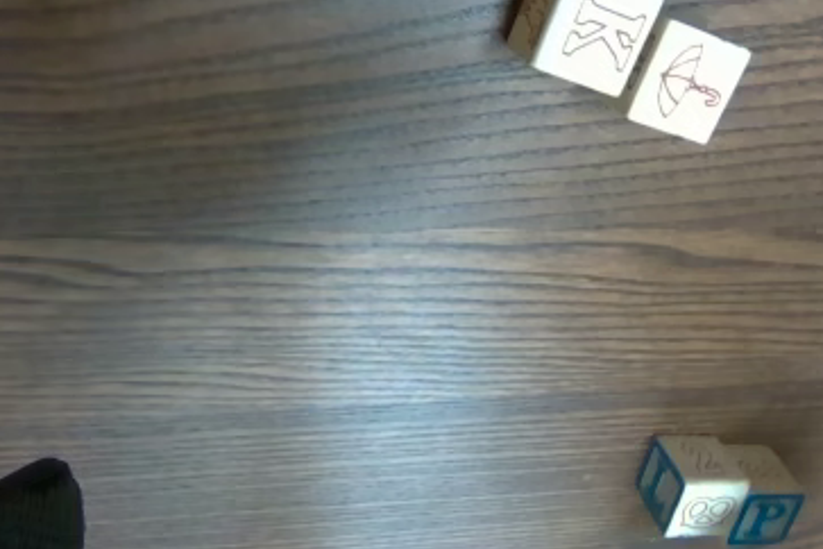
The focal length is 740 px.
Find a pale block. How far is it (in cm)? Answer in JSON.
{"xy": [581, 28], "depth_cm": 20.0}
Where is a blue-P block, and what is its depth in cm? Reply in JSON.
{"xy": [767, 513], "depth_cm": 30.6}
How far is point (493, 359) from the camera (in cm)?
28.1
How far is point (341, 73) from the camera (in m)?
0.223
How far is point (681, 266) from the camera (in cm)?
28.0
